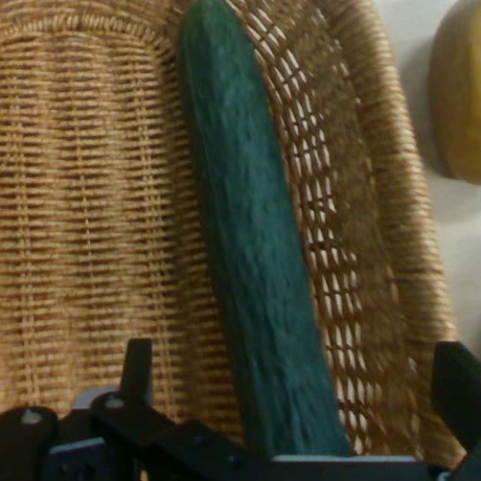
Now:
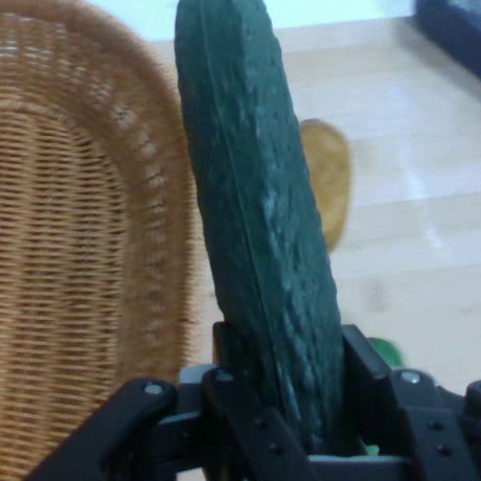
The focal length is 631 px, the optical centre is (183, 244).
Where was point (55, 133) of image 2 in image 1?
[131, 50]
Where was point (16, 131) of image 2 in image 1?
[78, 56]
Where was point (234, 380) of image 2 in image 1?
on the gripper
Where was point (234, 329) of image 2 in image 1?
moved
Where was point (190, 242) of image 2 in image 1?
[400, 155]
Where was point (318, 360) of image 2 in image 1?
moved
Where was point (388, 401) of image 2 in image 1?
on the gripper
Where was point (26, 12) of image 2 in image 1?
out of view
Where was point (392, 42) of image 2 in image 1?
out of view
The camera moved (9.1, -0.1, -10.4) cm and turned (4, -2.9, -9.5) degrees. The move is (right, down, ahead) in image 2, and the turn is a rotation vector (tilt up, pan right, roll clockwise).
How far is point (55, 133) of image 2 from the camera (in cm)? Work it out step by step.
In image 1: (131, 50)
Lens distortion: small
Without the rotation = (131, 50) rotated by (-4, 2.9, 9.5) degrees = (192, 94)
Parallax in x = 192 - 55 = 137 px
Pixels from centre = 192 - 183 = 9 px
Depth = (focal length · move right - pixels from centre · move ahead) / parallax = (631 · 9.1 - 9 · (-10.4)) / 137 = (5742.1 - (-93.6)) / 137 = 5835.7 / 137 = 42.6 cm
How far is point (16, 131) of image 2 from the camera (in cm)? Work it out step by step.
In image 1: (78, 56)
Lens distortion: small
Without the rotation = (78, 56) rotated by (-4, 2.9, 9.5) degrees = (140, 92)
Parallax in x = 140 - 16 = 124 px
Pixels from centre = 140 - 183 = -43 px
Depth = (focal length · move right - pixels from centre · move ahead) / parallax = (631 · 9.1 - (-43) · (-10.4)) / 124 = (5742.1 - 447.2) / 124 = 5294.9 / 124 = 42.7 cm
